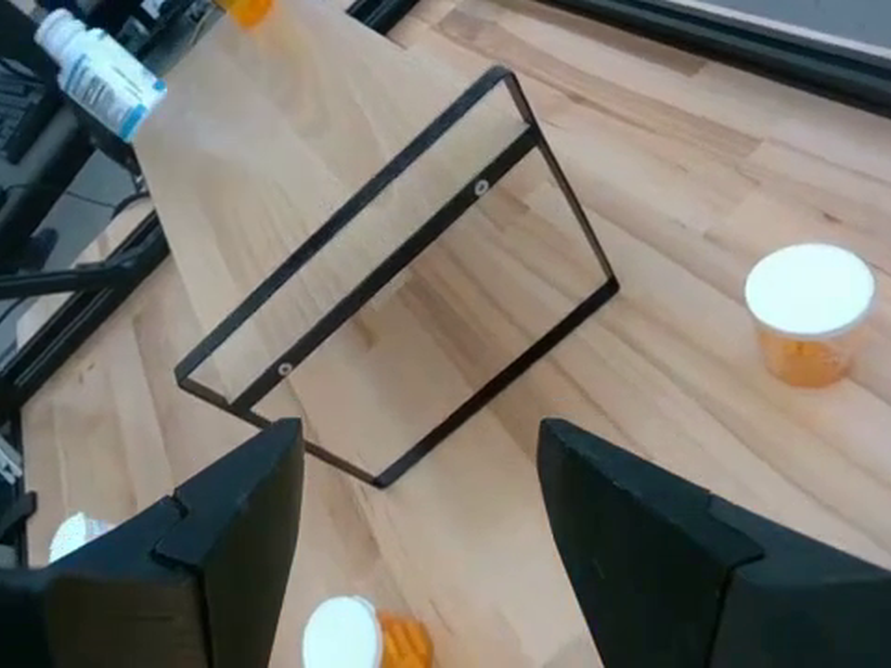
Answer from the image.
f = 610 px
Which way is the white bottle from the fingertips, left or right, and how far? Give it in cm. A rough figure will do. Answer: Left by 20 cm.
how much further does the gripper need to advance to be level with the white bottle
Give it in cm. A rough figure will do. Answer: 37 cm.
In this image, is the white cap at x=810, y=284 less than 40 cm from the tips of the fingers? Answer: Yes.
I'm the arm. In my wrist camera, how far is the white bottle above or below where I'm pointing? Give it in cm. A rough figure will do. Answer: Up by 8 cm.
